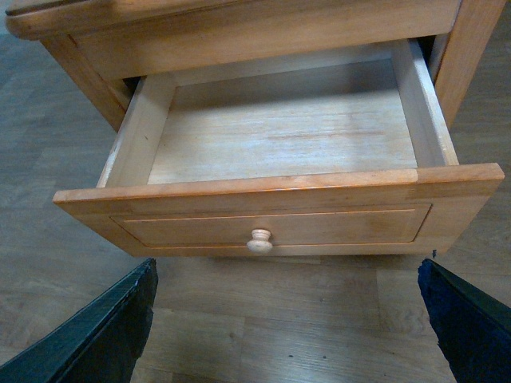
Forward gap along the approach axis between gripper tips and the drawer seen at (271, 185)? 14.0 centimetres
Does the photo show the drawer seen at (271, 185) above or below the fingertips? Above
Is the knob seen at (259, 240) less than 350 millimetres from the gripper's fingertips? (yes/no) Yes
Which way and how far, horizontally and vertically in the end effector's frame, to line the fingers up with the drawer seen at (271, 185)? 0.4 centimetres to the right, then 4.6 centimetres down
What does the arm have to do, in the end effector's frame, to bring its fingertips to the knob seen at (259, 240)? 0.5 centimetres to the left, then 11.8 centimetres down, then 16.3 centimetres forward
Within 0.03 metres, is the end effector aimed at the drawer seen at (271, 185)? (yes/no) No
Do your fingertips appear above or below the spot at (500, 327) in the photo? Above
